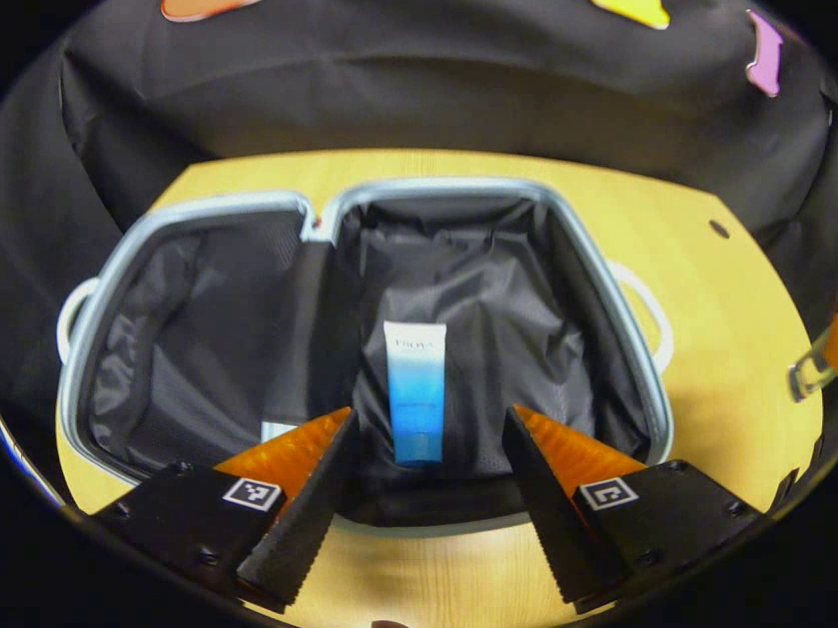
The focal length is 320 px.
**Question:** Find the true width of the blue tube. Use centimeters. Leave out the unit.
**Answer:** 3.9

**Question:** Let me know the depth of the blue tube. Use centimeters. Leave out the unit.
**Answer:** 20.7

